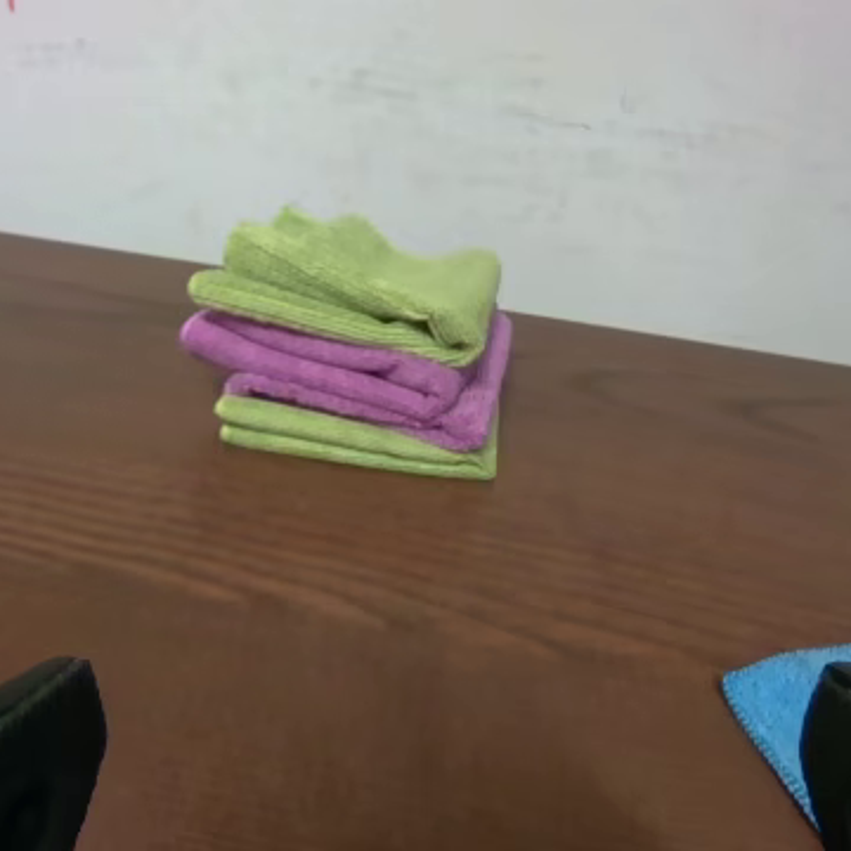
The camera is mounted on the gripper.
[request] How far are the gripper fingertips from the light green cloth at column 315, row 280?
[reply] 320 millimetres
